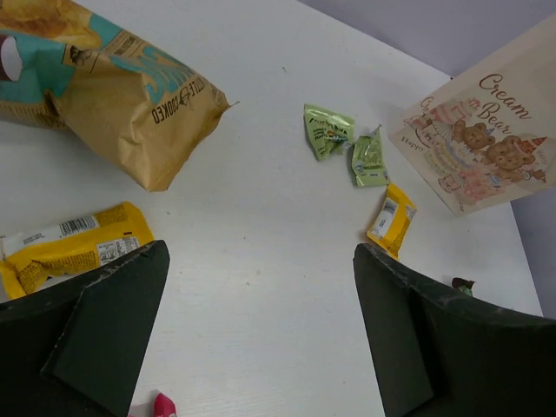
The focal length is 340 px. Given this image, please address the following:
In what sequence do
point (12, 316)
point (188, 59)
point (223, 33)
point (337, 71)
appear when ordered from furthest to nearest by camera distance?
point (337, 71)
point (223, 33)
point (188, 59)
point (12, 316)

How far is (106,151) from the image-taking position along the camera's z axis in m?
0.27

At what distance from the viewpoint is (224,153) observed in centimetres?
44.3

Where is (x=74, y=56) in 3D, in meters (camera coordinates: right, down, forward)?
(-0.153, -0.121, 0.262)

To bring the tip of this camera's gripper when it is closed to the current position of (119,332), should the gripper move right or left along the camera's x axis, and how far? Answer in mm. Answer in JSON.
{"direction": "left", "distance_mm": 42}

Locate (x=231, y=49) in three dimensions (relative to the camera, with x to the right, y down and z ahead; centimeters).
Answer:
(-5.9, -23.9, 50.2)

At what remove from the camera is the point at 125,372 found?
109 millimetres

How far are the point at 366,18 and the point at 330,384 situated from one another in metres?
0.66

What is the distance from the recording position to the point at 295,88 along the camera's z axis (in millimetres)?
543

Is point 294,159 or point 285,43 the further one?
point 285,43

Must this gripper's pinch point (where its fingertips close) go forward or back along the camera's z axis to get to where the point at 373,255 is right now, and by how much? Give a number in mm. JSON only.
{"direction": "back", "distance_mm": 26}

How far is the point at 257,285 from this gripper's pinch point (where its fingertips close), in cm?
26.9

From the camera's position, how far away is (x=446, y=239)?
61.3cm

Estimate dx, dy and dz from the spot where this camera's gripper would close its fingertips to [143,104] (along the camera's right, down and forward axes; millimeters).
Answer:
(-96, -102, 121)

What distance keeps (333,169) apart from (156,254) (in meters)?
0.42

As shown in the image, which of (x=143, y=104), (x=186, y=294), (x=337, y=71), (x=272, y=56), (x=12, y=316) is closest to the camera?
(x=12, y=316)

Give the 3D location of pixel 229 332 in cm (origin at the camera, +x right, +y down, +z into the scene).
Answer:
(-4.6, 13.3, 37.5)

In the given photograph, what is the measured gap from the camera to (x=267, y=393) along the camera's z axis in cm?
37.4

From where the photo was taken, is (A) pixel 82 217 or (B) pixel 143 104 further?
(A) pixel 82 217

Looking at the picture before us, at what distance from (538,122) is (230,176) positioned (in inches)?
17.10

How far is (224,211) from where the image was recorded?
418 millimetres

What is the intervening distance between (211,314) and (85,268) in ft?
0.44

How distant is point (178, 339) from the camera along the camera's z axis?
348 mm

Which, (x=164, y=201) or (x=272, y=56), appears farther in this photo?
(x=272, y=56)

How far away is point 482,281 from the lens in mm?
623

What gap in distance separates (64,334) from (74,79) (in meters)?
0.26

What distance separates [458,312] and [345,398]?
405 mm
